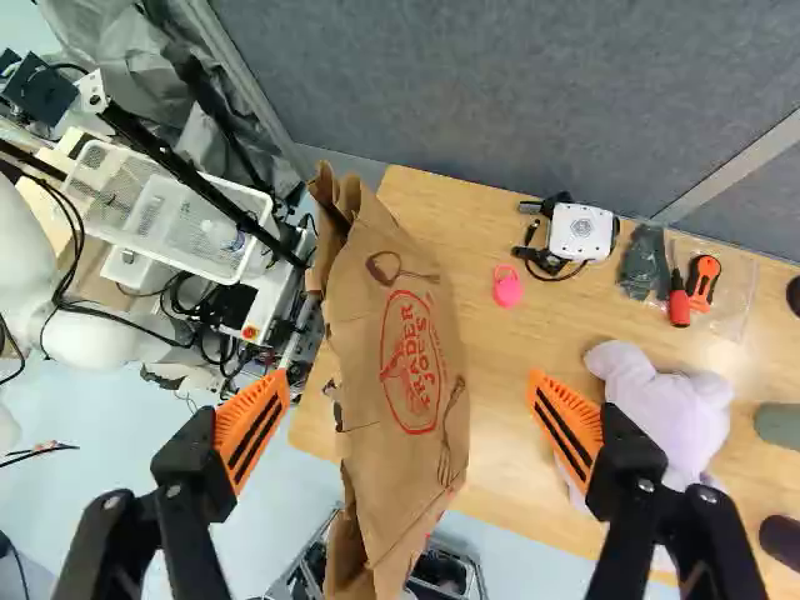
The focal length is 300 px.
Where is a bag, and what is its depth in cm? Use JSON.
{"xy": [396, 376], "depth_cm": 35.1}
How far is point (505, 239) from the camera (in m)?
0.60
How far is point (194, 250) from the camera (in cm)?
76.6
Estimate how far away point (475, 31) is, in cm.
38.6
